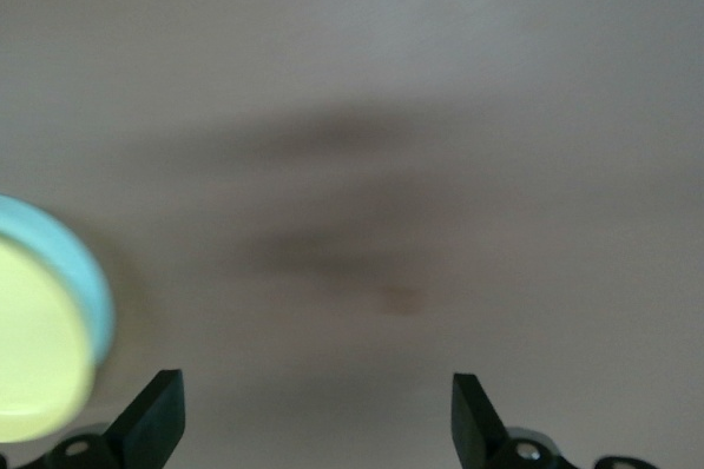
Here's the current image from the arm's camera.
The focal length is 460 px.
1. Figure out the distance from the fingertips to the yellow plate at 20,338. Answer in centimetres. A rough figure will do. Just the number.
31
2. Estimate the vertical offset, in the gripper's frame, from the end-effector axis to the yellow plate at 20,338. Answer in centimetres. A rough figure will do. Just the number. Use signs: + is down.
6
